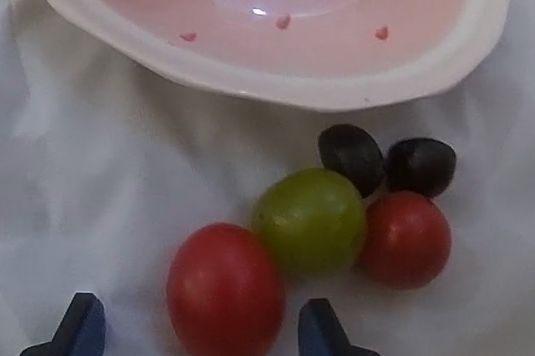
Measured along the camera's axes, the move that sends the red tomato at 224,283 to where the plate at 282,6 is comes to 0.024 m to the right, 0.088 m up and 0.046 m forward.
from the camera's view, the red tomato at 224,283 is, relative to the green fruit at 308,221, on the left.
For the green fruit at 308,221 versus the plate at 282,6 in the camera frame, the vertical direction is down.
